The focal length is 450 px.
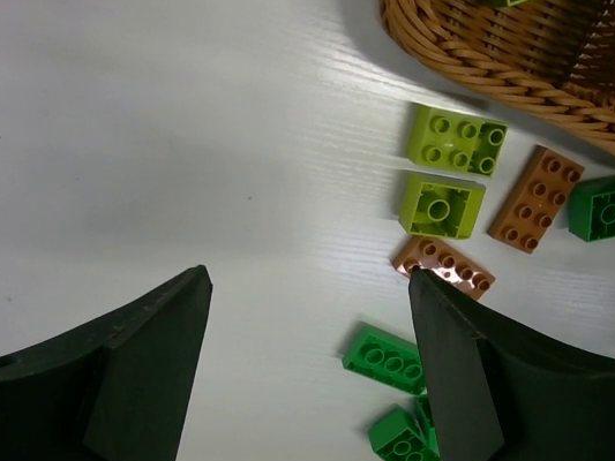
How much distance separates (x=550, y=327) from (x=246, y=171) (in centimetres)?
24.5

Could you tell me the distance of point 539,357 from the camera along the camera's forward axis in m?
0.073

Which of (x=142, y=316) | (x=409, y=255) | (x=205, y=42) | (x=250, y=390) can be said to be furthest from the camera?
(x=250, y=390)

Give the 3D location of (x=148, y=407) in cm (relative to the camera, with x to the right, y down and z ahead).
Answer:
(-3.5, 3.9, 10.2)

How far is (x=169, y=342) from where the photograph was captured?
114mm

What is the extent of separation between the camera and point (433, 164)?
24.3cm

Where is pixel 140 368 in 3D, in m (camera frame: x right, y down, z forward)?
(-0.035, 0.029, 0.098)

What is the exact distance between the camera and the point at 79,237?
0.259 meters

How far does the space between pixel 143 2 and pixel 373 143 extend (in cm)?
13.6

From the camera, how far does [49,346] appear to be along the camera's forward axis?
3.41 inches

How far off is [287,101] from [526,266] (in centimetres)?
19.2

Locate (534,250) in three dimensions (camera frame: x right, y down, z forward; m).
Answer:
(0.152, 0.013, 0.294)

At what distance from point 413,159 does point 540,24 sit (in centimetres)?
10.0

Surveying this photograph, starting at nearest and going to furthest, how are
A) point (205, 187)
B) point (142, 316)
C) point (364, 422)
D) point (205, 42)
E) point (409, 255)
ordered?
1. point (142, 316)
2. point (205, 42)
3. point (205, 187)
4. point (409, 255)
5. point (364, 422)

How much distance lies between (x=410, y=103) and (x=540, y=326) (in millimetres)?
193

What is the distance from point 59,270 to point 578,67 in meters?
0.313

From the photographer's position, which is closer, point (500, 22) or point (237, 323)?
point (500, 22)

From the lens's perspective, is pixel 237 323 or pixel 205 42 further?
pixel 237 323

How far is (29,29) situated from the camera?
21.7cm

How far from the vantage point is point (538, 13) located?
0.233 meters

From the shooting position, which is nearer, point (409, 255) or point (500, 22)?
point (500, 22)

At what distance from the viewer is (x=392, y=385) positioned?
1.016 feet

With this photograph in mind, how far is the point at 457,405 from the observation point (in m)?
0.099
